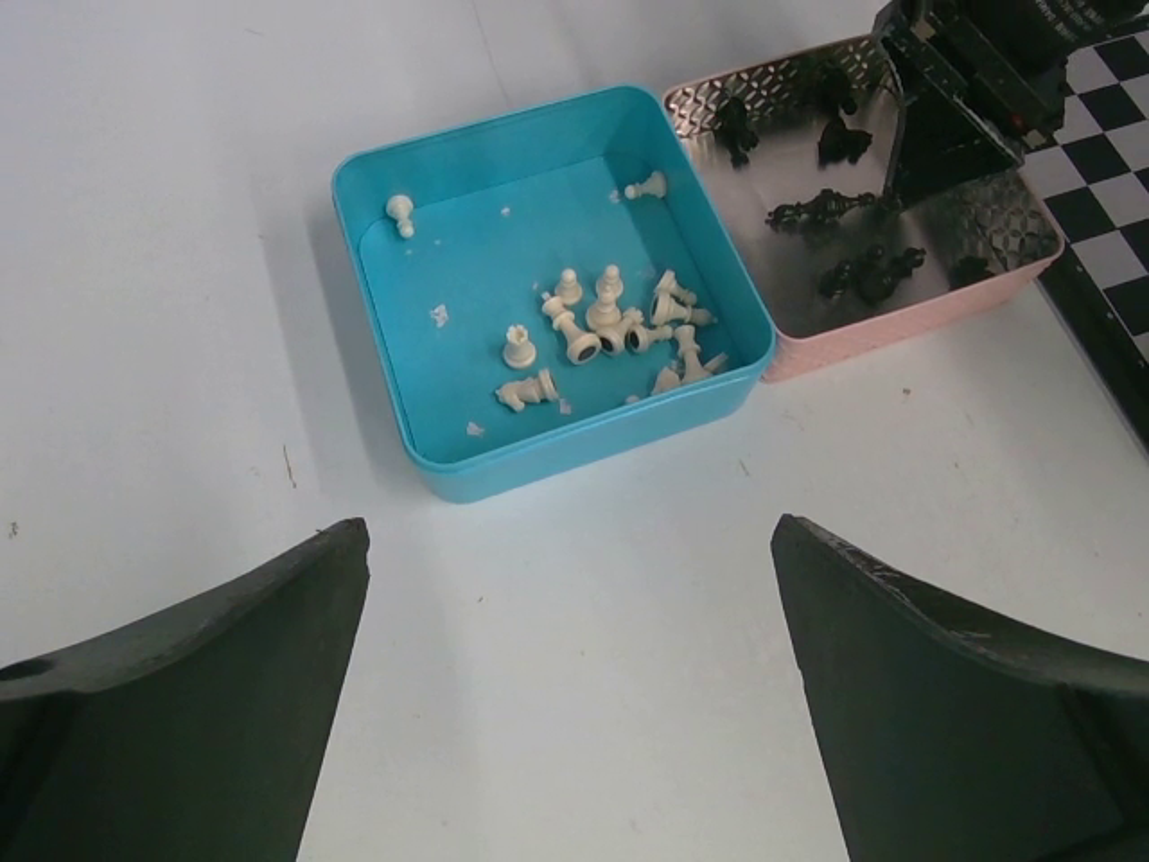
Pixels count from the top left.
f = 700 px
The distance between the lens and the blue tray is 16.7 inches.
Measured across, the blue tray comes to 7.7 inches.
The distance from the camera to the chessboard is 16.5 inches.
